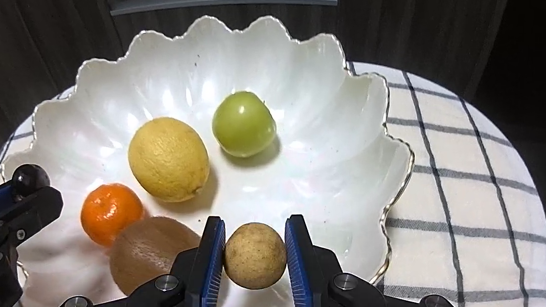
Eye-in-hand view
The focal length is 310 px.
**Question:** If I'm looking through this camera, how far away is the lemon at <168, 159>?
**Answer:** ~0.189 meters

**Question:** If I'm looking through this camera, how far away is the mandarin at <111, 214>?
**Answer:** ~0.181 meters

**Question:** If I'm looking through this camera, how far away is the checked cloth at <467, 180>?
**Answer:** ~0.214 meters

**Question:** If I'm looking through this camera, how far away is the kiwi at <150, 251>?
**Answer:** ~0.147 meters

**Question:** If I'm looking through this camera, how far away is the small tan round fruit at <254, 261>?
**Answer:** ~0.101 meters

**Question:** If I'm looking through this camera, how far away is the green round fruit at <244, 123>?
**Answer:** ~0.213 meters

